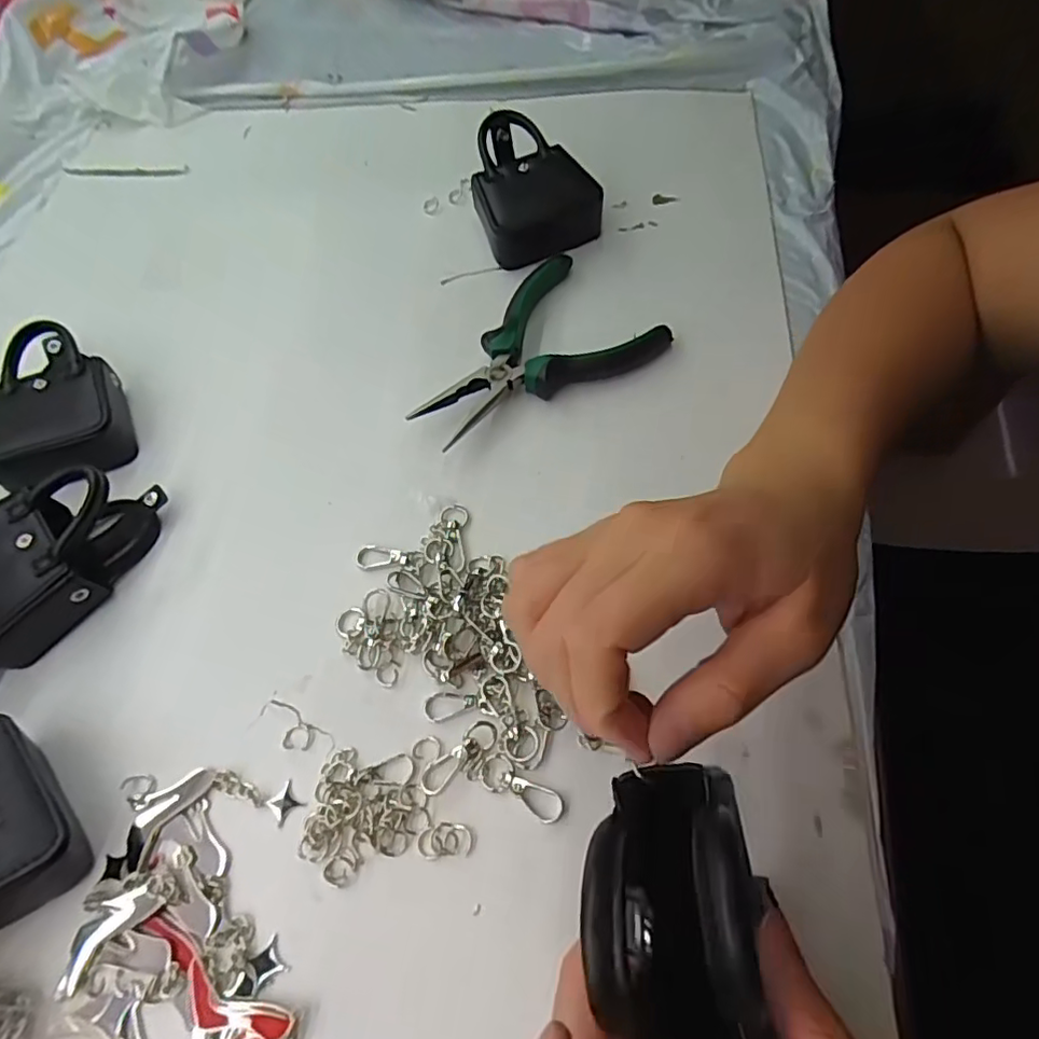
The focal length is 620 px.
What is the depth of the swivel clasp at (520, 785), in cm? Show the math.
Opposite edges: (478, 762), (562, 816)
True size across the view ≈ 4.3 cm
Size in pixels = √((562 - 478)² + (816 - 762)²) = 100 px
Depth = focal length × true size / size in pixels = 620 × 4.3 / 100 = 26.7 cm
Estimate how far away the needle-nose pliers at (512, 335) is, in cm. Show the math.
Opposite edges: (564, 254), (424, 415)
True size across the view ≈ 12.6 cm
Size in pixels = √((564 - 424)² + (415 - 254)²) = 213 px
Depth = focal length × true size / size in pixels = 620 × 12.6 / 213 = 36.7 cm
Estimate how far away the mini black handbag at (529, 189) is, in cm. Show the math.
Opposite edges: (510, 110), (510, 271)
True size across the view ≈ 10.9 cm
Size in pixels = 271 - 110 = 161 px
Depth = focal length × true size / size in pixels = 620 × 10.9 / 161 = 42.0 cm
